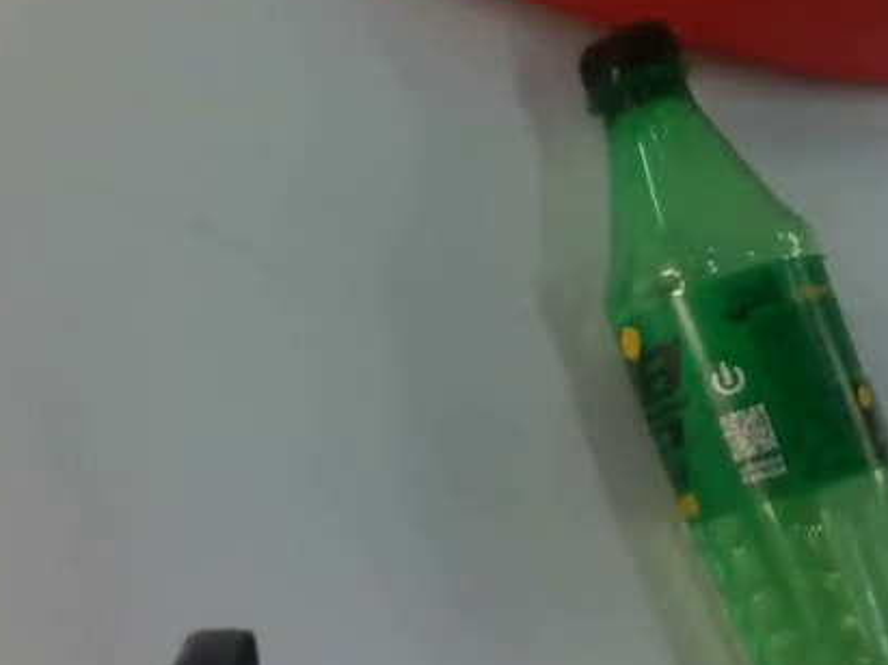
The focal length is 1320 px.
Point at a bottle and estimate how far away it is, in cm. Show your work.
Pixel: (755, 391)
Endpoints: (670, 477), (877, 404)
Size in the image = sqrt((877 - 670)**2 + (477 - 404)**2) = 219 px
Physical size ~ 5.6 cm
Depth = focal length * physical size / size in the image = 1320 * 5.6 / 219 = 33.8 cm
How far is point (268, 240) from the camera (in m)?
0.394
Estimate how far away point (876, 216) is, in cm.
44.0
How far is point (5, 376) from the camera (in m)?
0.366
